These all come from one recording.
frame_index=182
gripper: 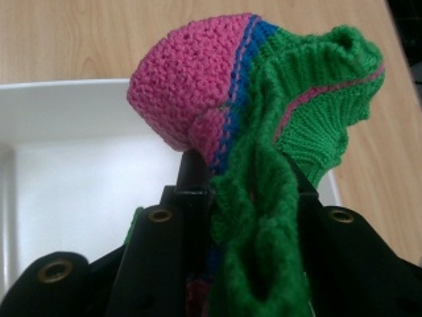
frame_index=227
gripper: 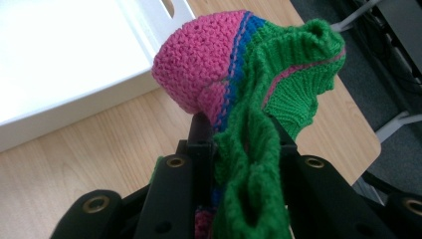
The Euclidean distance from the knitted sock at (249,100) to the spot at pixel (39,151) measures 25 cm.
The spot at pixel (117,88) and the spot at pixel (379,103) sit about 186 cm from each other.
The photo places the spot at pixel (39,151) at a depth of 23 cm.
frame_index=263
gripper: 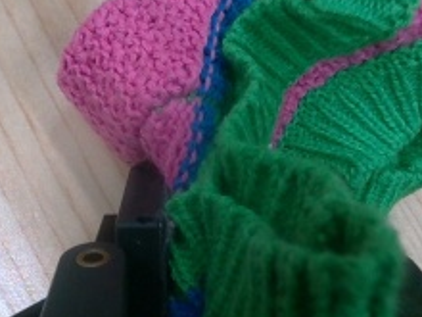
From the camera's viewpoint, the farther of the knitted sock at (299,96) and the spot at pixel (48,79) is the spot at pixel (48,79).
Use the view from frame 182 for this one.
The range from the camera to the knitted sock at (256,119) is 9 cm.
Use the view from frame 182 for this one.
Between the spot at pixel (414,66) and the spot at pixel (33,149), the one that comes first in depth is the spot at pixel (33,149).
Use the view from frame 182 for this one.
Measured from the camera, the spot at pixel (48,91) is 19 cm away.
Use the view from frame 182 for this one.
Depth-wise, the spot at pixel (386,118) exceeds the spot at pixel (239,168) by 34 cm.
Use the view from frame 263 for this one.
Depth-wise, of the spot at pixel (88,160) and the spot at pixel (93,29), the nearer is the spot at pixel (93,29).
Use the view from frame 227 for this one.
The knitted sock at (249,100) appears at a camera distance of 8 cm.
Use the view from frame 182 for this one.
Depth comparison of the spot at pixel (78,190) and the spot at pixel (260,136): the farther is the spot at pixel (78,190).
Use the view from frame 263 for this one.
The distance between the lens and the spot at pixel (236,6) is 8 cm.
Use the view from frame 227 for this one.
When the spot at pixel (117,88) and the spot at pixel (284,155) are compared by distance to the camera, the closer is the spot at pixel (284,155).
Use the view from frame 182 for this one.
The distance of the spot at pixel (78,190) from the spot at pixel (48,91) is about 10 cm.
